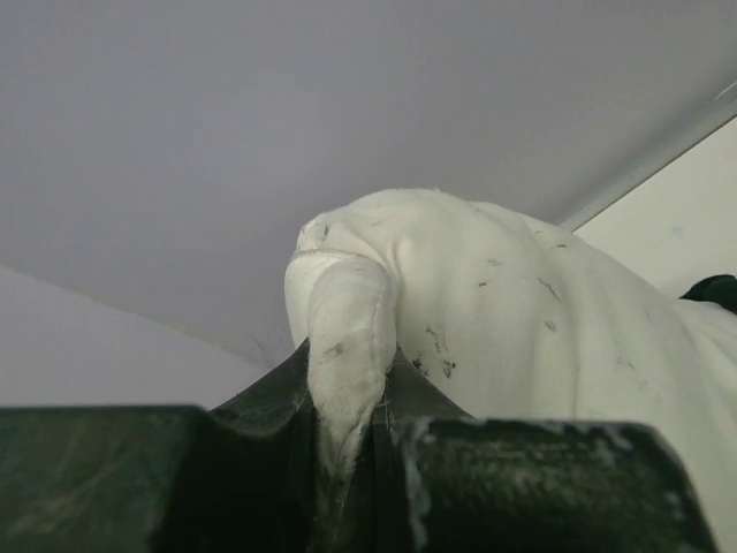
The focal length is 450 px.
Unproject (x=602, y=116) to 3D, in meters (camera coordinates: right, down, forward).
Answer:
(0.256, -0.183, 0.499)

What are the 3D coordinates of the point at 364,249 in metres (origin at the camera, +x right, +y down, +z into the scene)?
(-0.003, -0.010, 0.149)

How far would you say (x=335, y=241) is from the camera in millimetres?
152

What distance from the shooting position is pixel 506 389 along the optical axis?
150 mm

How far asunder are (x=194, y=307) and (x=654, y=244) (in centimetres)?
50.8

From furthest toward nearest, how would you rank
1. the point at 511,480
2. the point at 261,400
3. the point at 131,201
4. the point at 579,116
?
the point at 579,116, the point at 131,201, the point at 261,400, the point at 511,480

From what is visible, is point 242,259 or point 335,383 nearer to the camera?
point 335,383

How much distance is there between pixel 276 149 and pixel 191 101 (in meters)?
0.076

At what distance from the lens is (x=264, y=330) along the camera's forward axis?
527 millimetres

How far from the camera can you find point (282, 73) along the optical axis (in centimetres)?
33.7

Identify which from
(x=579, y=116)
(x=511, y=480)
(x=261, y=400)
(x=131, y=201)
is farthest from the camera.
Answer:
(x=579, y=116)

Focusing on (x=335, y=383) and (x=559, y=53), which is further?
(x=559, y=53)

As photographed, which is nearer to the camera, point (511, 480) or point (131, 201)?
point (511, 480)

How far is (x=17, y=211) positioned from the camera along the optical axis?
12.92 inches

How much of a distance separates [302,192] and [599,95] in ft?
1.093

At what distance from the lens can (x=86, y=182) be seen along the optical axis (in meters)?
0.335

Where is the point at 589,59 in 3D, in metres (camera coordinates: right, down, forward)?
(0.212, -0.218, 0.438)

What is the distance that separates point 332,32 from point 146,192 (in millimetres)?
191

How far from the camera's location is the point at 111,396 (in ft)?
1.162

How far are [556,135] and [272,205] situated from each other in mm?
318

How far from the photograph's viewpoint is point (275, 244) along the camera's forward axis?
1.466 feet

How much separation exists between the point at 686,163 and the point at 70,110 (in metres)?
0.618

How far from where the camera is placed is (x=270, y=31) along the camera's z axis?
31.5 centimetres
